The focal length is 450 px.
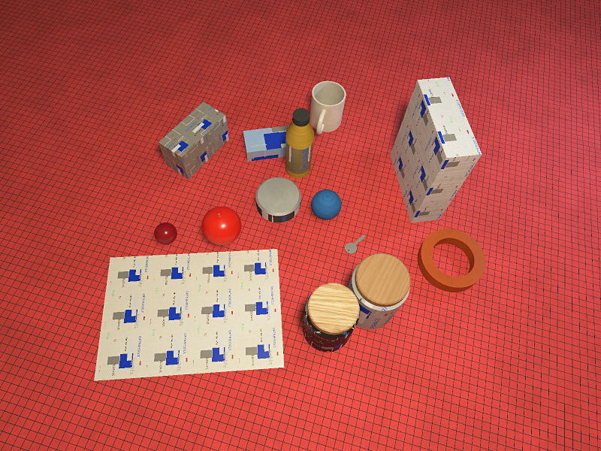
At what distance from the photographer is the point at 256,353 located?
731 millimetres

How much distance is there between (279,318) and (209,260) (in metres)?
0.164

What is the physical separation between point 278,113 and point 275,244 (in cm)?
31.3

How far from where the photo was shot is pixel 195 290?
777 millimetres

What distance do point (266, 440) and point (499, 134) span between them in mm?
765

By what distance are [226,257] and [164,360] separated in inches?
7.88

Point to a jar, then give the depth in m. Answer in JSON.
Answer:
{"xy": [330, 317], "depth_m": 0.644}

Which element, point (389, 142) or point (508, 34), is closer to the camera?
point (389, 142)

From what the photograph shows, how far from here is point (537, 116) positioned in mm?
1001

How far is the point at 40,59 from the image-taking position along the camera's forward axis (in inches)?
40.03

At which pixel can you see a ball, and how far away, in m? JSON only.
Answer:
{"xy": [326, 204], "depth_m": 0.808}

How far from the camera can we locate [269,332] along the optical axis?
2.456 ft

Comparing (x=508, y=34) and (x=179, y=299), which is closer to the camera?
(x=179, y=299)

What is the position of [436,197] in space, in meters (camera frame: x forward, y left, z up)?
(0.782, -0.237, 0.049)

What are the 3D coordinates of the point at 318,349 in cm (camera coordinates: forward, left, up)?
(73.0, -2.9, -20.2)

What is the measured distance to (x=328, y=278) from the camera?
0.798 meters

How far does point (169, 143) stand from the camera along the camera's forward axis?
0.830 m

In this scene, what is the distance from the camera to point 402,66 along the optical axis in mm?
1056

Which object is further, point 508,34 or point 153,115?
point 508,34
